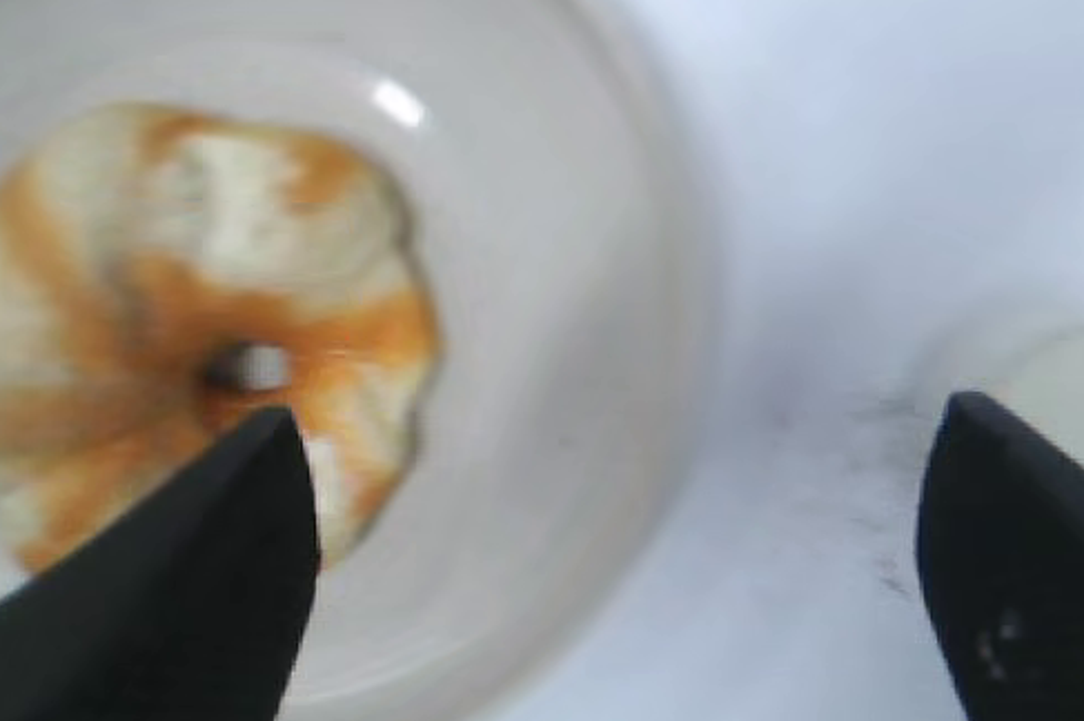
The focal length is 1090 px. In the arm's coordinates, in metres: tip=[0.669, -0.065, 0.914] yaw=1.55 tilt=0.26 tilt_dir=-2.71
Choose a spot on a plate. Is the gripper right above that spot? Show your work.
Plate: pixel (611, 239)
Spot straight below the gripper: (676, 286)
Offset right in the picture ~ -0.014 m
Offset up in the picture ~ 0.010 m
Picture right, in the arm's axes = (cos(yaw), sin(yaw)) = (cos(1.55), sin(1.55)) = (0.021, 1.000)
Picture up, in the arm's axes = (-sin(yaw), cos(yaw)) = (-1.000, 0.021)
Move = offset right * picture right + offset up * picture up = -0.014 * (0.021, 1.000) + 0.010 * (-1.000, 0.021) = (-0.010, -0.014) m
Target = tip + move = (0.669, -0.065) + (-0.010, -0.014) = (0.659, -0.079) m
Length of the move = sqrt((-0.010)**2 + (-0.014)**2) = 0.017 m
Lined up (within 0.02 m)? 0.017 < 0.02, so yes
